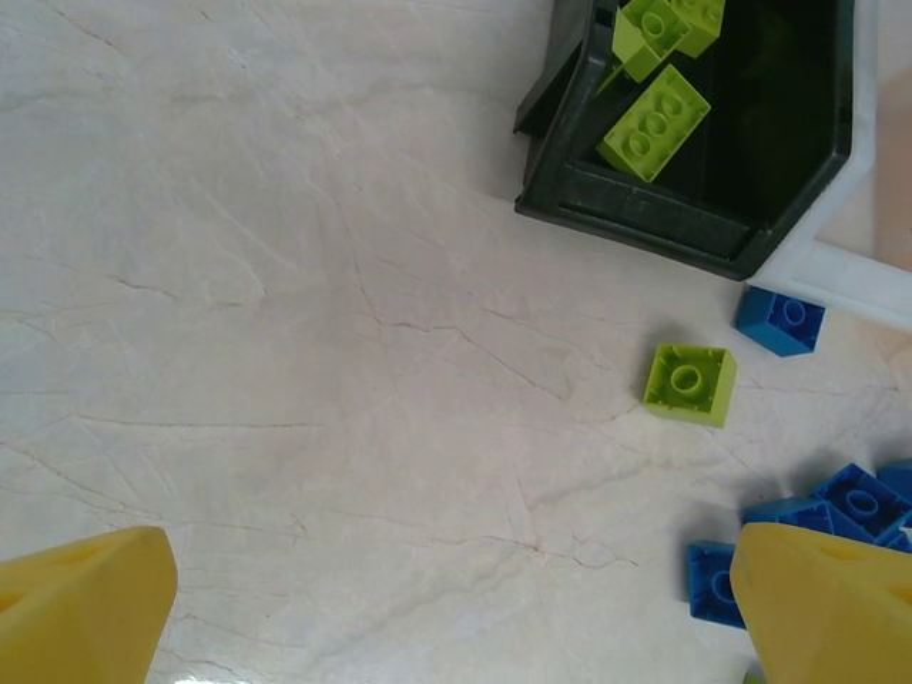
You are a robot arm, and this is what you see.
**Question:** To push the blue lego @ (784, 324) aside, should the gripper travel along the right or left part of the frame?
[a] left [b] right
**Answer:** b

**Question:** If I push the lime brick @ (704, 29) from its left side, will it move away from the centre or toward the centre of the photo?
[a] away from the centre [b] toward the centre
**Answer:** a

**Question:** Compared with the spot now at the image centre, does the lime brick @ (704, 29) slip out of the picture earlier or later when the camera turns left?
[a] later [b] earlier
**Answer:** b

